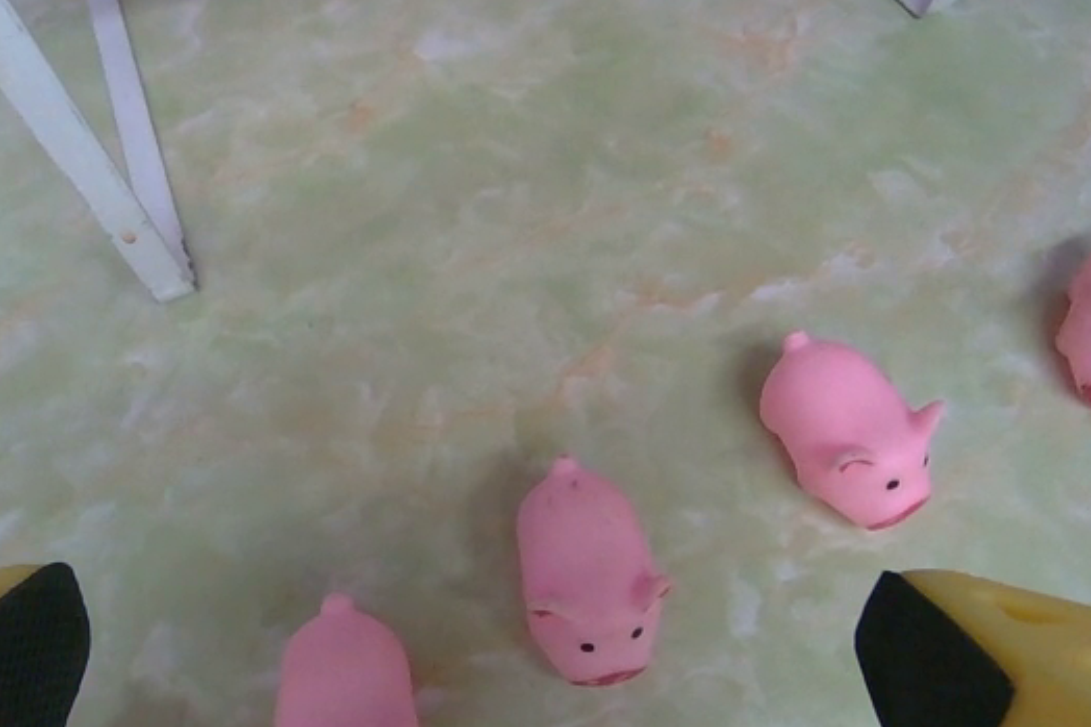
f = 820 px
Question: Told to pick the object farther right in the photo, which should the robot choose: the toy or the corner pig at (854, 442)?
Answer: The corner pig

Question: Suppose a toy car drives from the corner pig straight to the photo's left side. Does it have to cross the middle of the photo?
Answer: Yes

